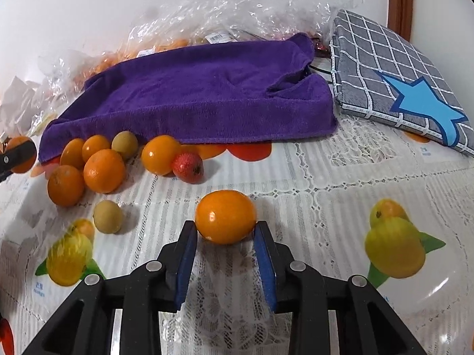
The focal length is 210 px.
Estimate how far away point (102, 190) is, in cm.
15.3
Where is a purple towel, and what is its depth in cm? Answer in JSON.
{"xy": [237, 91], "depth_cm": 22.3}
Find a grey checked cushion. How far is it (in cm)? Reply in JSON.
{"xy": [365, 48], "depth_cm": 23.6}
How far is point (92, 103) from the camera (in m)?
0.27
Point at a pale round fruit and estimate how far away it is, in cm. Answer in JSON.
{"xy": [107, 214], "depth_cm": 12.8}
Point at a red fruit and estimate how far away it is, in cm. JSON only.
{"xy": [186, 164], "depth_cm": 14.8}
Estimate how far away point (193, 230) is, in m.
0.11
